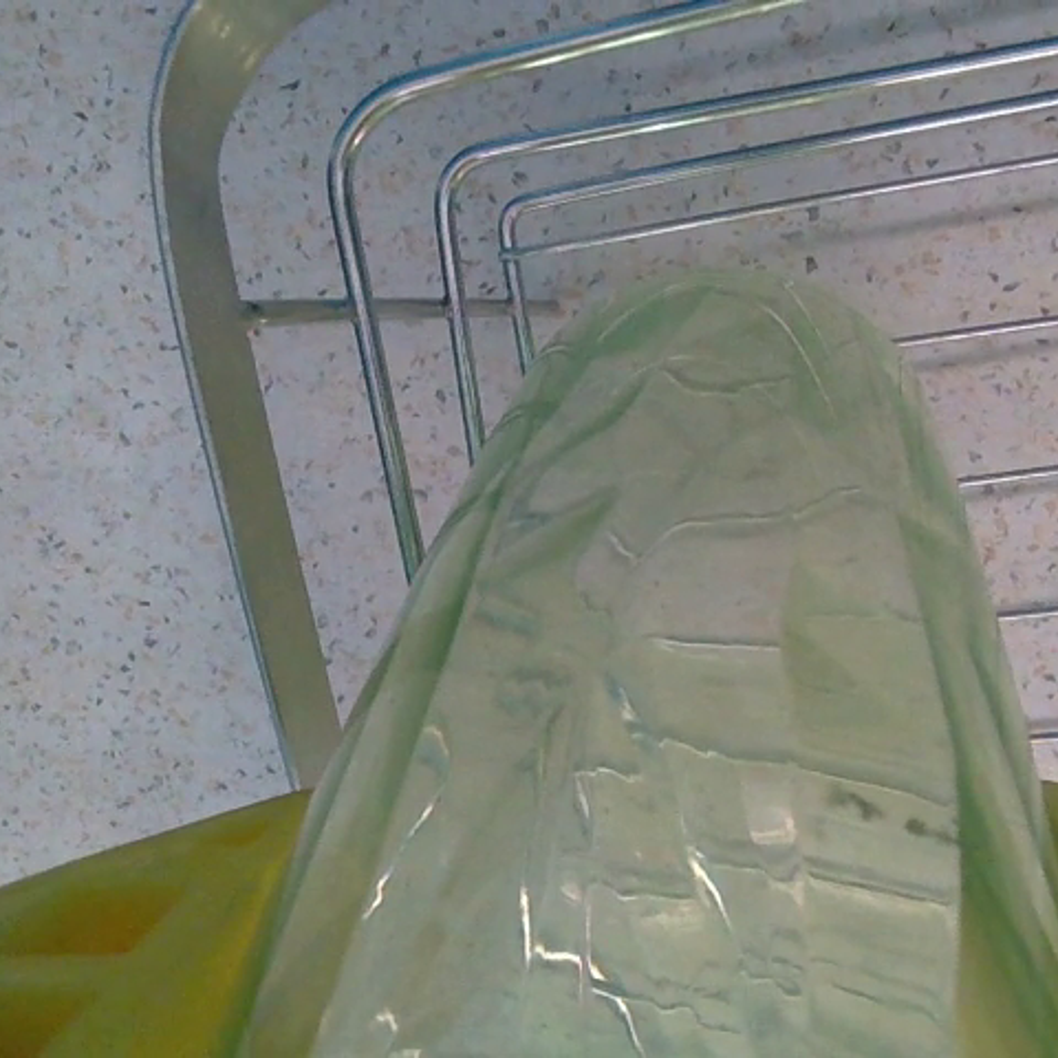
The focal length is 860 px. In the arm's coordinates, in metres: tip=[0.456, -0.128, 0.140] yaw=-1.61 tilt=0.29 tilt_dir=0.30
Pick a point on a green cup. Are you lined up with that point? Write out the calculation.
Green cup: at (691, 706)
Going straight down, the gripper lands at: (707, 566)
Error right in the picture ≈ 0.005 m
Error up in the picture ≈ 0.024 m, ignoring height (the point only appears below the landing spot because of the viewpoint)
Picture right, in the arm's axes = (cos(yaw), sin(yaw)) = (cos(-1.61), sin(-1.61)) = (-0.039, -0.999)
Picture up, in the arm's axes = (-sin(yaw), cos(yaw)) = (0.999, -0.039)
Move = error right × picture right + error up × picture up = 0.005 × (-0.039, -0.999) + 0.024 × (0.999, -0.039) = (0.024, -0.006) m
Goal = tip + move = (0.456, -0.128) + (0.024, -0.006) = (0.480, -0.134) m
Distance to move = √(0.024² + (-0.006)²) = 0.025 m
Lined up (within 0.02 m)? 0.025 ≥ 0.02, so no
